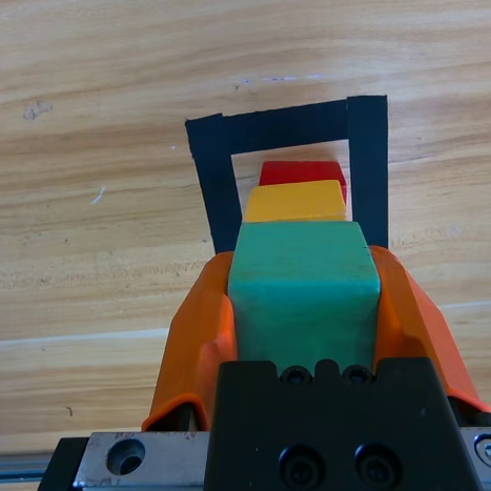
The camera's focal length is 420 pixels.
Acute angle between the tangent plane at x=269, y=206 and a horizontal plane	85 degrees
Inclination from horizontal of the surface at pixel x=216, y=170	0 degrees
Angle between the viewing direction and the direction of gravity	28 degrees
